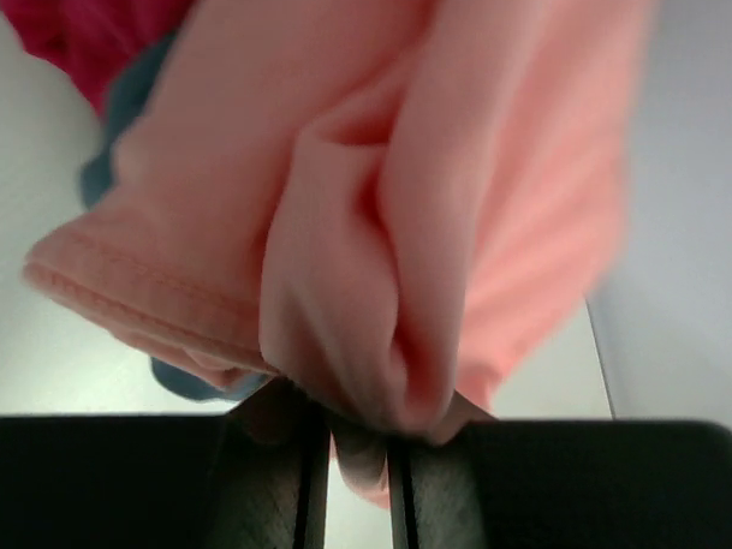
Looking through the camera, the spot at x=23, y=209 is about 19 cm away.
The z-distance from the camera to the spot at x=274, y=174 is 9 cm.
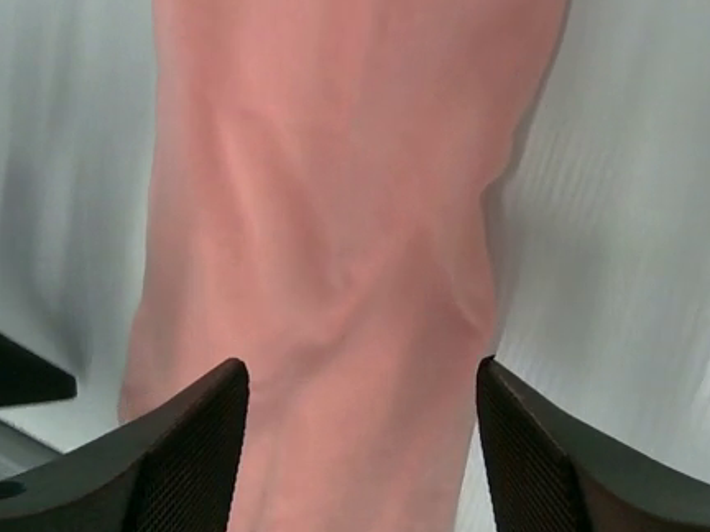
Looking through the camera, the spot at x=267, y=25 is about 24 cm away.
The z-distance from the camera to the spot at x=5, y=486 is 7 cm.
